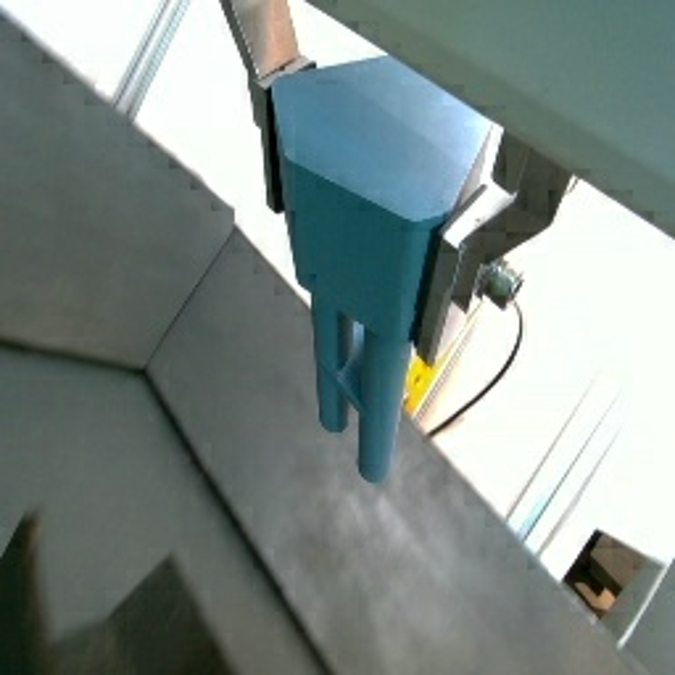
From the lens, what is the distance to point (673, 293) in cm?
45.5

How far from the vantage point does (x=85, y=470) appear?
30.3 centimetres

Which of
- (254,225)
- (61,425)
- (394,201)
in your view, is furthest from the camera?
(254,225)

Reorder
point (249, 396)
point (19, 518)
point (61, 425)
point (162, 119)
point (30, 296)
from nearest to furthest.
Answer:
point (19, 518) < point (61, 425) < point (30, 296) < point (249, 396) < point (162, 119)

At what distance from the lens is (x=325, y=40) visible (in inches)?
28.75

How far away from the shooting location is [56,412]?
323mm

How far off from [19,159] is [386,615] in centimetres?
42.4

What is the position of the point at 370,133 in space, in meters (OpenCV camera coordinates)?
(0.017, -0.066, 0.174)

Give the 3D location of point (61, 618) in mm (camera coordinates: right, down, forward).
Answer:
(-144, 112, 220)

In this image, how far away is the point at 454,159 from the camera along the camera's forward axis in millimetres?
168

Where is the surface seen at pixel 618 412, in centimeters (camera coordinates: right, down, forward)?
(30.8, 5.8, 43.7)

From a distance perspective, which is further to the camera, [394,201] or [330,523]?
[330,523]

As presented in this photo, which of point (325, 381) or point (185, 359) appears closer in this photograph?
point (325, 381)

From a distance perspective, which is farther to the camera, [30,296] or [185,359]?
[185,359]

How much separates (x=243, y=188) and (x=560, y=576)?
0.652m

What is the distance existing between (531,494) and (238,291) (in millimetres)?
391

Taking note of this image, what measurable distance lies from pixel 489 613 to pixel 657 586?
174 mm

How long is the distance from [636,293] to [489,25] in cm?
49.4

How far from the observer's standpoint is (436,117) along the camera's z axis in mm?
182

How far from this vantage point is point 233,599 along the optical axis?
0.318 m

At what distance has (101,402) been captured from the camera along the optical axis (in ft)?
1.221

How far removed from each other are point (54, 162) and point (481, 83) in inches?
15.79

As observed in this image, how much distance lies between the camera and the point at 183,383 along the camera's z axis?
0.448 meters
